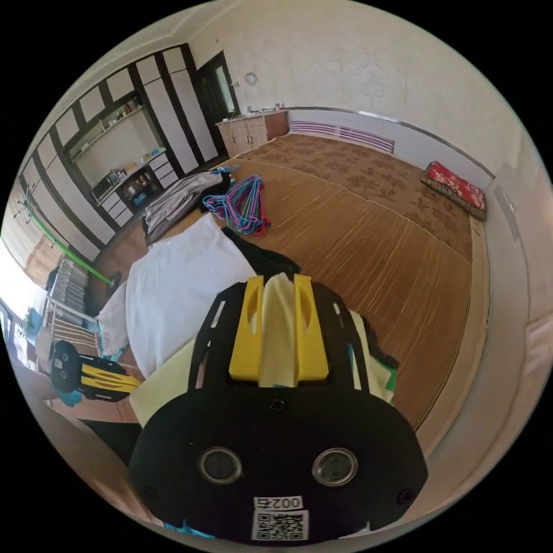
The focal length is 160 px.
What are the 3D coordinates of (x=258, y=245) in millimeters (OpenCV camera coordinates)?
(-93, -155, 731)

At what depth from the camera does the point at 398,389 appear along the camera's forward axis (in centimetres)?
34.2

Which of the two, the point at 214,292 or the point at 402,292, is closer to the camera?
the point at 214,292

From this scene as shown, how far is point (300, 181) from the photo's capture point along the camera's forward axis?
3.200 feet

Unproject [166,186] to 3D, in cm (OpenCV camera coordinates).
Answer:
(-258.8, -211.2, 280.2)

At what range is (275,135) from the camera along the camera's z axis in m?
1.695

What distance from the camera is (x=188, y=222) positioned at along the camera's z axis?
94.2 centimetres

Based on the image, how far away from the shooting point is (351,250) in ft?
2.050

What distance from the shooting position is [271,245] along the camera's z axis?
0.720 m

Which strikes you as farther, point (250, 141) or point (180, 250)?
point (250, 141)

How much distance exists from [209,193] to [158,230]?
0.450 m

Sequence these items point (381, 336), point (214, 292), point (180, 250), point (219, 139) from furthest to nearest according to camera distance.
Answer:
point (219, 139) → point (381, 336) → point (180, 250) → point (214, 292)

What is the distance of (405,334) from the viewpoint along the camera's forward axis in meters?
0.418

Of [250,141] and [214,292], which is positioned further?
[250,141]

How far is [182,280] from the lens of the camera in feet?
0.767

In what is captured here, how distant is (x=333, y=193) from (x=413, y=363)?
36.67 inches

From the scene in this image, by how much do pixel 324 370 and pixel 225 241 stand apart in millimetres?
255

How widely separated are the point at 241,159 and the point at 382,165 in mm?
1371

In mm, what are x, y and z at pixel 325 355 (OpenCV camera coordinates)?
(21, 34, 65)

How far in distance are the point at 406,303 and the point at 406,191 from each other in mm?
876

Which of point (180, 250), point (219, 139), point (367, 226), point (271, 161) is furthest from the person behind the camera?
point (219, 139)

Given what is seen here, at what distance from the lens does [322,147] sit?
1303 millimetres

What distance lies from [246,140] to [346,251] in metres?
2.524
